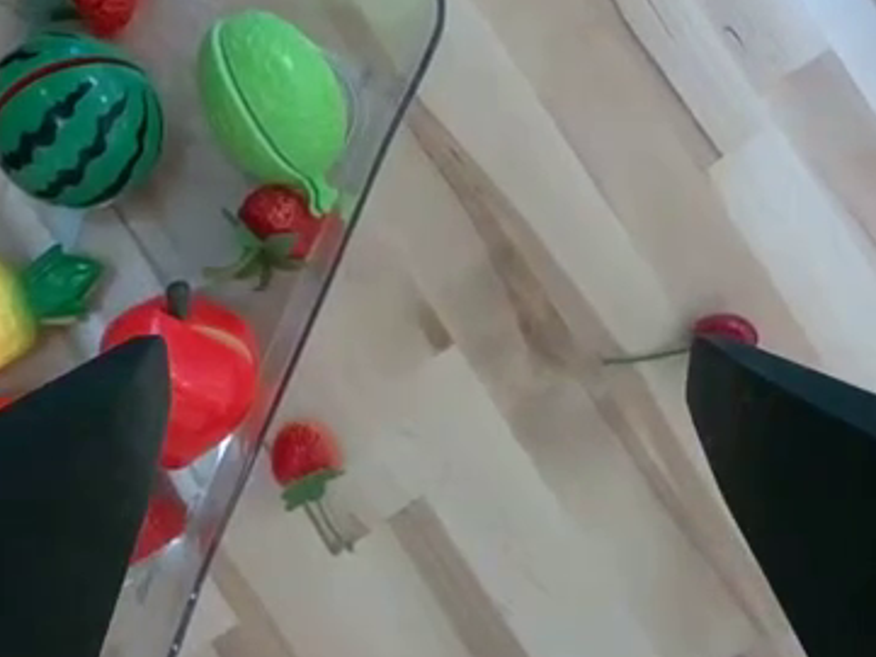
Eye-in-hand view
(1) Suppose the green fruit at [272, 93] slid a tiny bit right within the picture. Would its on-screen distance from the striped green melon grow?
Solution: Yes
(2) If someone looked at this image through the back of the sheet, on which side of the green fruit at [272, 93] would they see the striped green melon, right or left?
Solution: Right
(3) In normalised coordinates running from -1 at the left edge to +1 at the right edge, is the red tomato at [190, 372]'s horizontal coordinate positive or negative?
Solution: Negative
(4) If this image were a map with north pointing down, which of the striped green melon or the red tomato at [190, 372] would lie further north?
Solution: The red tomato
